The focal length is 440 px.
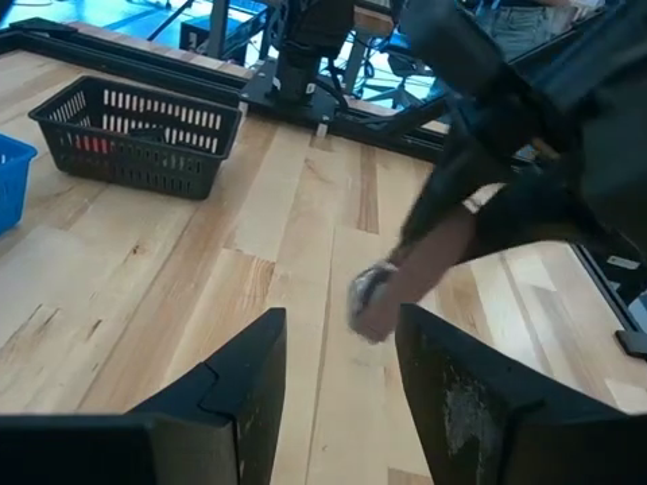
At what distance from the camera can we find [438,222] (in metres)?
0.229

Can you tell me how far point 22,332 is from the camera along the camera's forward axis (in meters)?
0.238

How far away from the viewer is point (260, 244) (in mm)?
360

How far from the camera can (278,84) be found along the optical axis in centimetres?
56.8

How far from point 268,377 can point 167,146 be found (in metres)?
0.301

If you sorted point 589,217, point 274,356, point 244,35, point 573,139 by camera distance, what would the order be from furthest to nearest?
point 244,35
point 589,217
point 573,139
point 274,356

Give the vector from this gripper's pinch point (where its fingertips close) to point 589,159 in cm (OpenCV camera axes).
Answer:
(9.1, -5.0, 5.2)

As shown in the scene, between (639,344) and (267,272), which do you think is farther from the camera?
(639,344)

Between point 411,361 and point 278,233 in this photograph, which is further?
point 278,233

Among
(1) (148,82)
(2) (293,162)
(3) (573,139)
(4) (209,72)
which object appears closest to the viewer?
(3) (573,139)

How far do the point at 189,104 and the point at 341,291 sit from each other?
241 millimetres

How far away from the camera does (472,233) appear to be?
0.236m

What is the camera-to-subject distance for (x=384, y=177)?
1.724ft

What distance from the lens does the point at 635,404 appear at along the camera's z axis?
0.326m

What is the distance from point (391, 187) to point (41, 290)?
36.3 cm

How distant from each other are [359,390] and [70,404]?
16.0 centimetres

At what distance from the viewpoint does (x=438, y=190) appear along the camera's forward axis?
0.723 ft

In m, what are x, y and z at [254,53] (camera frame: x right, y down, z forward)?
(-0.455, -1.234, 2.833)

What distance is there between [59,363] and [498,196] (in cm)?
25.3

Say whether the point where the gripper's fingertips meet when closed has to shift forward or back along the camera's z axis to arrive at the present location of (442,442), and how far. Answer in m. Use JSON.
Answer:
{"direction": "back", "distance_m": 0.029}

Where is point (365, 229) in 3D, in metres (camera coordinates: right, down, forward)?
(0.040, -0.012, 0.419)

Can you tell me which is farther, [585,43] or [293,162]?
[293,162]

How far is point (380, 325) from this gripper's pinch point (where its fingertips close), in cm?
14.2

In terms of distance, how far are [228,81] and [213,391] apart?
2.027 ft

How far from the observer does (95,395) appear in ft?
0.725

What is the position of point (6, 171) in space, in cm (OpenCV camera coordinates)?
(-19.6, -4.4, 26.0)

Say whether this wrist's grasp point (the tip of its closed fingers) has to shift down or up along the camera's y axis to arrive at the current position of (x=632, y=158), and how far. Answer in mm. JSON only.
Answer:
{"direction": "up", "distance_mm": 48}
